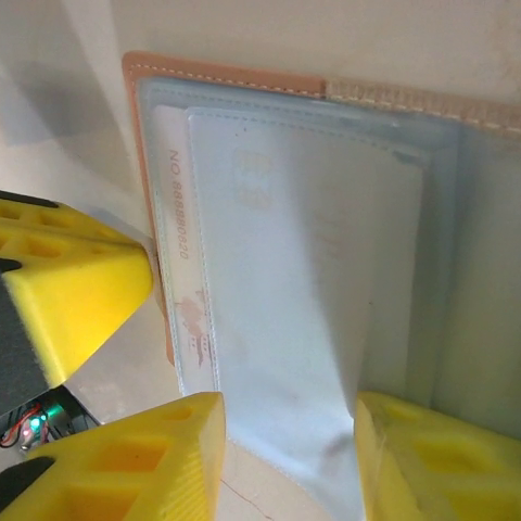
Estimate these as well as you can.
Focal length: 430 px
Going sideways, which direction moves the gripper away from the open card holder at (223, 76): right or left? -> Right
To get to the sleeve at (299, 326) in this view, which way must the credit card at (177, 217) slide, left or right? -> Right
In the image, should the sleeve at (299, 326) move up or down to reach the open card holder at (223, 76)? -> Up
In the displayed image, does the sleeve at (299, 326) lie down or up relative to the credit card at (177, 217)? -> Down
